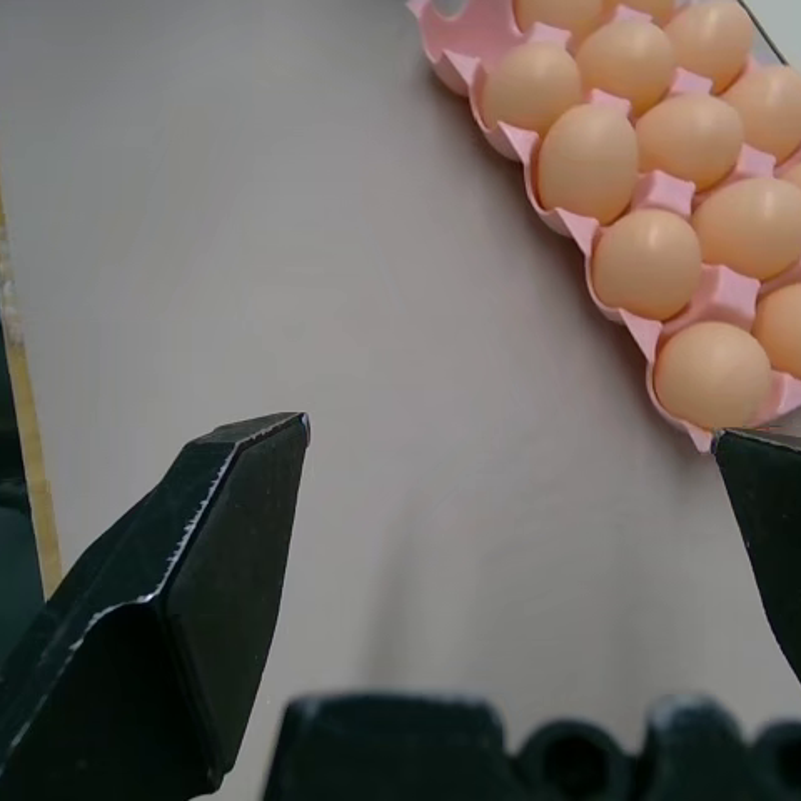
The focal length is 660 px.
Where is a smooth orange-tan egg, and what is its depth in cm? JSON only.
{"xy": [711, 371], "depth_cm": 21.9}
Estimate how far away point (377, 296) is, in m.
0.259
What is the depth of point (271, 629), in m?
0.085
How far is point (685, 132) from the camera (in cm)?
25.7
